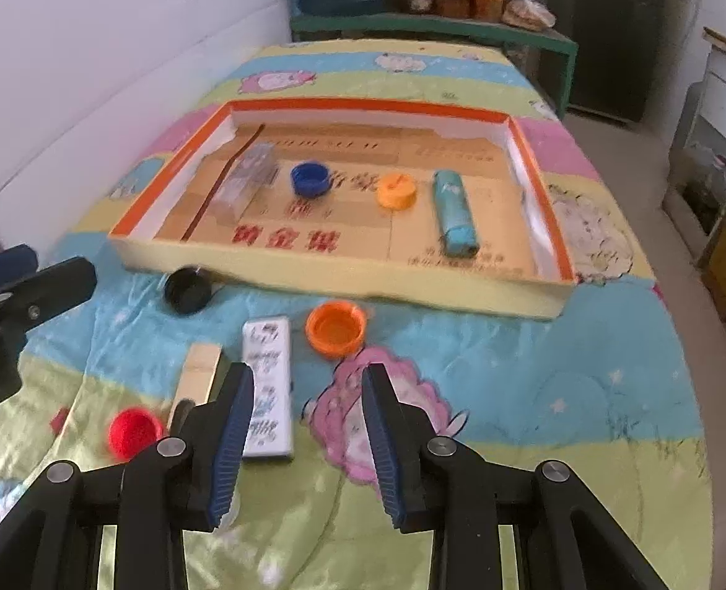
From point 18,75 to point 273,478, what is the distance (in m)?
0.356

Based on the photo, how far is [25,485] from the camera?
0.132 meters

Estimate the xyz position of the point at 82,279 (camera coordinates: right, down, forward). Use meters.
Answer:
(-0.111, -0.005, 0.122)

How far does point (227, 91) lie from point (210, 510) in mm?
557

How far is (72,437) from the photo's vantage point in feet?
0.516

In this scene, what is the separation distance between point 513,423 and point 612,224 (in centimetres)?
21.2

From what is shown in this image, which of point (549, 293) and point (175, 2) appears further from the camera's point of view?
point (175, 2)

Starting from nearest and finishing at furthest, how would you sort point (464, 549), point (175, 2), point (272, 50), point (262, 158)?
point (464, 549), point (262, 158), point (175, 2), point (272, 50)

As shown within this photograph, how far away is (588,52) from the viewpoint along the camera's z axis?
141.4cm

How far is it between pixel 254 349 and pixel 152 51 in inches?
16.24

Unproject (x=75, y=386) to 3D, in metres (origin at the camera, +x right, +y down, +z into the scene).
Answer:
(-0.170, 0.059, 0.178)

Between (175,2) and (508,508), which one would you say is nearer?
(508,508)

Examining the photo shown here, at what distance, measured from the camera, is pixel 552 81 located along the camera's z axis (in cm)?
177.3

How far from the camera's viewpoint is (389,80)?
477 millimetres

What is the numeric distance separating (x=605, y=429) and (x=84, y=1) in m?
0.541

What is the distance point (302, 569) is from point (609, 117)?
7.922 feet

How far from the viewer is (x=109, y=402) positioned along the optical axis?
175 millimetres

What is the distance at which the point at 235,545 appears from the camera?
0.136 m

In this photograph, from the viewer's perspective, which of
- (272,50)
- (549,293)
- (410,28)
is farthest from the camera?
(410,28)

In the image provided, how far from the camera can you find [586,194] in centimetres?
30.5

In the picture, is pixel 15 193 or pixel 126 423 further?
pixel 15 193

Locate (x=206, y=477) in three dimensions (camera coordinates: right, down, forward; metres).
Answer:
(-0.032, 0.039, 0.069)

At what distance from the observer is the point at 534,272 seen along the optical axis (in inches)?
9.40
